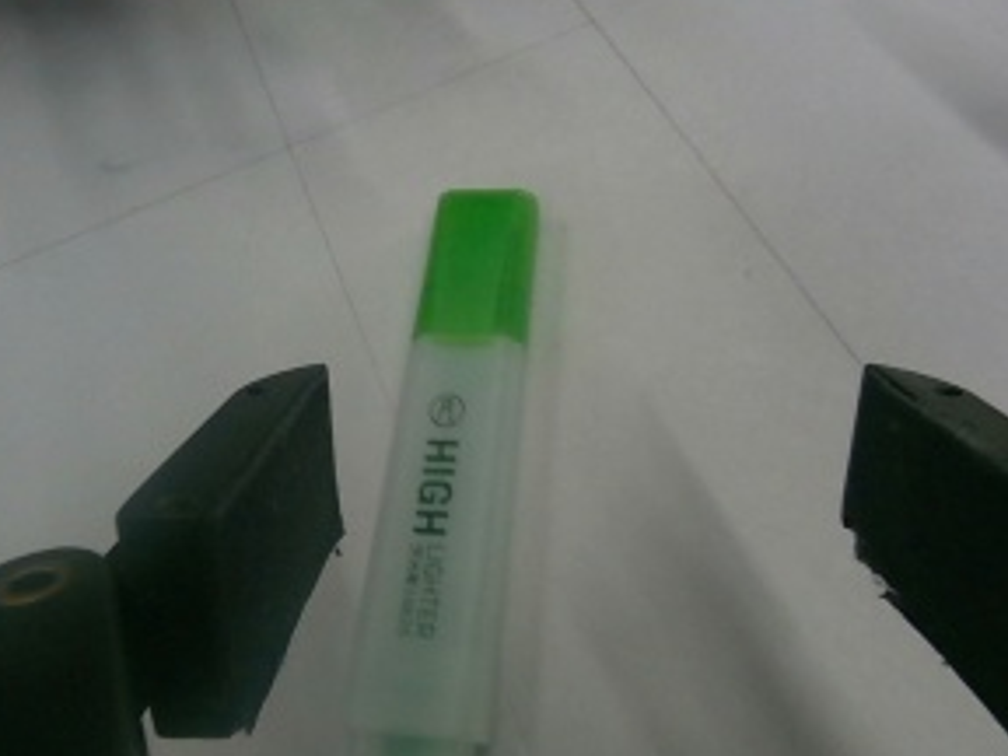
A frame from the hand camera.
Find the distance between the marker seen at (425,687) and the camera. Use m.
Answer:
~0.123 m
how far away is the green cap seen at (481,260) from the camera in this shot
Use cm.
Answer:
~16.2 cm
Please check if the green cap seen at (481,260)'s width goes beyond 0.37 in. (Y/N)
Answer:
Y
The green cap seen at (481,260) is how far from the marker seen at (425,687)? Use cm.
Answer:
~8.5 cm
